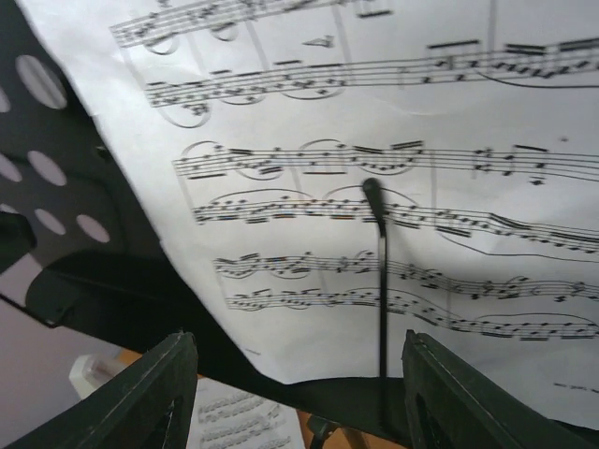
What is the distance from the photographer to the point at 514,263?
111 mm

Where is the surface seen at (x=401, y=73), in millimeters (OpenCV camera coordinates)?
(25, -36, 89)

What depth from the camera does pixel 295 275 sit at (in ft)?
0.493

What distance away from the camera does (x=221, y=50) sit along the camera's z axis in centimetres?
10.3

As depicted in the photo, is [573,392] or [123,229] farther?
[123,229]

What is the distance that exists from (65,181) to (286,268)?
0.135 metres

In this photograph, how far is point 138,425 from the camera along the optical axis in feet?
0.207

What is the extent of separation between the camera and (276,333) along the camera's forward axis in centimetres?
17.2

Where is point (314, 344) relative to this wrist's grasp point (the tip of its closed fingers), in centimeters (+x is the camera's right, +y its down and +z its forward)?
(0.8, 2.3, 7.4)

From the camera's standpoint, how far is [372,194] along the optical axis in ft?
0.379

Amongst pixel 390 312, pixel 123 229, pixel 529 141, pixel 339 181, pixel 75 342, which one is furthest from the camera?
pixel 75 342

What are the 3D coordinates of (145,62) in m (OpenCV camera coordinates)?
(-0.048, -0.051, 0.116)

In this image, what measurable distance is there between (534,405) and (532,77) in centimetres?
12.8

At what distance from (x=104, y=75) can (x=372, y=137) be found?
93 mm

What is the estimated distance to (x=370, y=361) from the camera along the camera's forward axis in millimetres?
166

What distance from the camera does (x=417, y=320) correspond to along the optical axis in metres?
0.141

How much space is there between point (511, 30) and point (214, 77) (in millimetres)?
77

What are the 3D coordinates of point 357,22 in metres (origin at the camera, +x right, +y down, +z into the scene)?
(0.014, -0.046, 0.085)

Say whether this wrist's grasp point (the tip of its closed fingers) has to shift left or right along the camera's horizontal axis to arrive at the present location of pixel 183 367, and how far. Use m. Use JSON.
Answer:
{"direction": "left", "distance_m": 0.027}

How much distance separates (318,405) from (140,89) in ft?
0.506

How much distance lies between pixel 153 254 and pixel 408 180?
0.505ft

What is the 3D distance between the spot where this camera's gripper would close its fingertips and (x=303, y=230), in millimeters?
50

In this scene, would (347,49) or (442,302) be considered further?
(442,302)

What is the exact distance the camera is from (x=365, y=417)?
0.538ft

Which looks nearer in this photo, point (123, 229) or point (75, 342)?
point (123, 229)

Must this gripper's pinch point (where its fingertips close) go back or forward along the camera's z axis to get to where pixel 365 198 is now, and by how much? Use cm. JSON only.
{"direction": "forward", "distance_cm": 2.2}

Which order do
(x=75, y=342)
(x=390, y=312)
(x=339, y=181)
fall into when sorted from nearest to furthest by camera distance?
1. (x=339, y=181)
2. (x=390, y=312)
3. (x=75, y=342)
